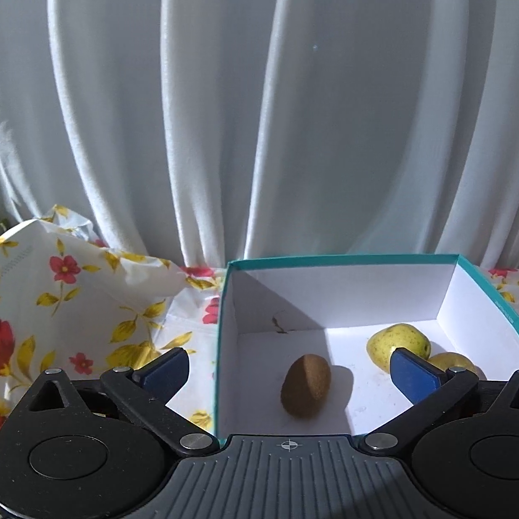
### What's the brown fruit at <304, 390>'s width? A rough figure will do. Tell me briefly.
Probably around 4 centimeters.

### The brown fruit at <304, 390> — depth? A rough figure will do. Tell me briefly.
Maybe 28 centimeters.

